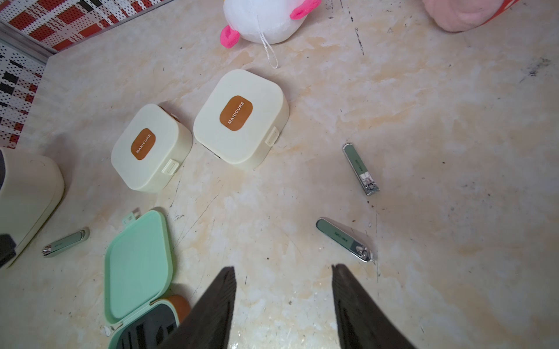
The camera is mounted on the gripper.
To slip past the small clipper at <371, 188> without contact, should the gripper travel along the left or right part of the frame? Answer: Left
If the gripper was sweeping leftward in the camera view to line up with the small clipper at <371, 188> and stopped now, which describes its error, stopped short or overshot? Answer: Overshot
